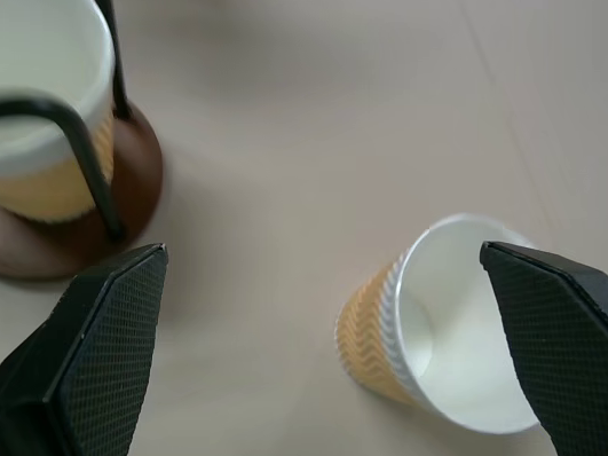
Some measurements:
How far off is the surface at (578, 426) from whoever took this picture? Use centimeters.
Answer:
7.4
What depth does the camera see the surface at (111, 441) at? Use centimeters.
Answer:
6.8
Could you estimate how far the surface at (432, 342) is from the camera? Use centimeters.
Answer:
25.1
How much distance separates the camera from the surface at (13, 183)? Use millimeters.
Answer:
141
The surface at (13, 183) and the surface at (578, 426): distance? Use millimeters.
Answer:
159
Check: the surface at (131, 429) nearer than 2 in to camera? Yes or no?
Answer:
no
